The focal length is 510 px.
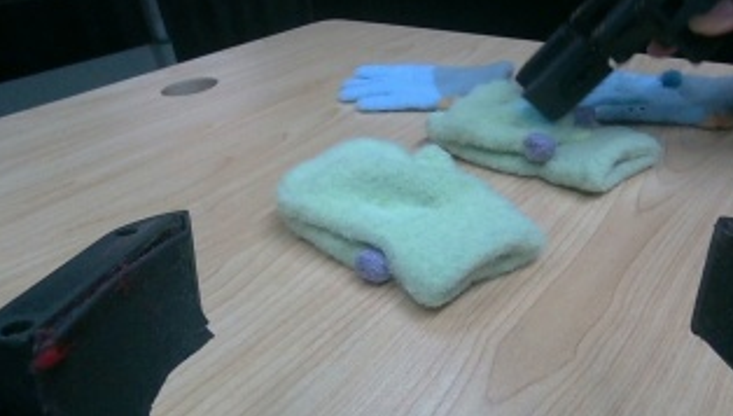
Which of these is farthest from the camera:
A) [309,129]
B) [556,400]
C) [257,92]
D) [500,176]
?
[257,92]

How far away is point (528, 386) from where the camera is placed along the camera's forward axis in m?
0.154

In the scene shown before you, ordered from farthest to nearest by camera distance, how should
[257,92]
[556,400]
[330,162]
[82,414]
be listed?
1. [257,92]
2. [330,162]
3. [556,400]
4. [82,414]

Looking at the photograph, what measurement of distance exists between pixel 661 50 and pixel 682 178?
0.067 metres

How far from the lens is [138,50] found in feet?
5.458

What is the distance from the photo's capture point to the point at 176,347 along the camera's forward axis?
8.4 centimetres

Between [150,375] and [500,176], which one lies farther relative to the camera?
[500,176]

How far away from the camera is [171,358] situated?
0.273ft

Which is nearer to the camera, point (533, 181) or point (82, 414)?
point (82, 414)

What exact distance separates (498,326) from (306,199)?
10.0cm

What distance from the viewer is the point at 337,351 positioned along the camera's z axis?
6.94 inches

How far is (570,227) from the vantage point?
8.74 inches

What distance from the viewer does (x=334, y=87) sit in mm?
420

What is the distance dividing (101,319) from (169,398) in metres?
0.115

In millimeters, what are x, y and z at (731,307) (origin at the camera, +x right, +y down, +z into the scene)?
(61, 16, 80)

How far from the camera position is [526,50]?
46.2 centimetres

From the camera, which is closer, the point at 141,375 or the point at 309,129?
the point at 141,375

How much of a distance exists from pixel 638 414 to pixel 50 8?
5.824 ft

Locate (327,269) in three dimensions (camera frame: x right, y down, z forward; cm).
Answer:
(-1.6, 2.6, 21.6)

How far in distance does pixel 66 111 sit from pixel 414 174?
361mm

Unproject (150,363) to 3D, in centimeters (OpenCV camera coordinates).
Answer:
(-3.2, 2.3, 7.8)

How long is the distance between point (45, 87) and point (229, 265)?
164.1cm

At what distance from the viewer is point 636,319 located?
17.2cm
